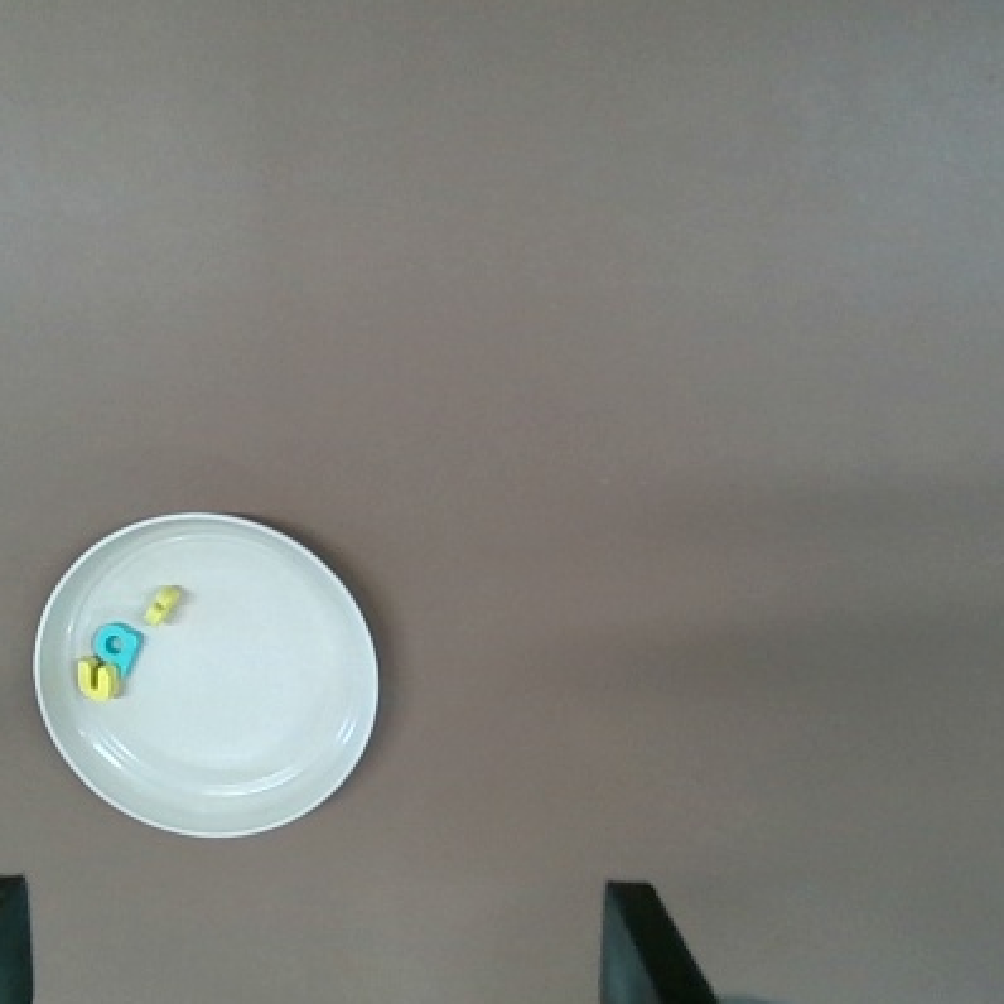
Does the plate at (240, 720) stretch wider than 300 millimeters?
no
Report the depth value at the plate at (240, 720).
Roughly 58.9 centimeters.
